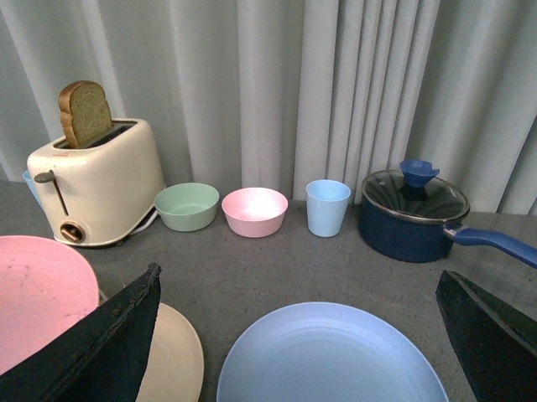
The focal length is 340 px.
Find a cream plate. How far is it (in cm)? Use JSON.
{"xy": [173, 359], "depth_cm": 36.6}
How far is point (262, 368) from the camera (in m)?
0.366
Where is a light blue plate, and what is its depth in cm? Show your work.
Pixel: (331, 356)
Edge pixels: (229, 352), (420, 352)
Apparent size = 420 - 229 = 191 px
True size ≈ 20.8 cm
Distance from the camera = focal length × true size / apparent size = 340 × 20.8 / 191 = 37.0 cm
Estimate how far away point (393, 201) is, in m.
0.526
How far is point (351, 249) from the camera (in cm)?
56.2
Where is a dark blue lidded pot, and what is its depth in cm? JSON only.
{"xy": [414, 214], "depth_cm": 49.3}
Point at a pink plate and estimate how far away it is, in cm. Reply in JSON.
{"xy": [39, 293], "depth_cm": 33.2}
